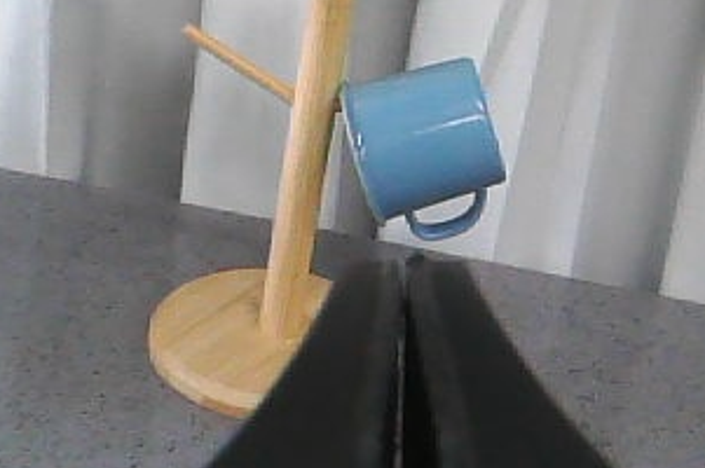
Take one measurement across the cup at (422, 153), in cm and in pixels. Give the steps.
Physical size: about 6.6 cm
Opposite edges: (360, 169), (494, 135)
Size in the image = sqrt((494 - 360)^2 + (169 - 135)^2) = 138 px
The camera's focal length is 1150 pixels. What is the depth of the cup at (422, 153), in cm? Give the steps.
Depth = focal length * physical size / size in the image = 1150 * 6.6 / 138 = 55.0 cm
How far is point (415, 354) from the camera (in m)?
0.094
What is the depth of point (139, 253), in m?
0.677
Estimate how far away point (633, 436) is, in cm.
58.4
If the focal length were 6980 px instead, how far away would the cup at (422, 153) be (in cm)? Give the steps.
Depth = focal length * physical size / size in the image = 6980 * 6.6 / 138 = 333.8 cm
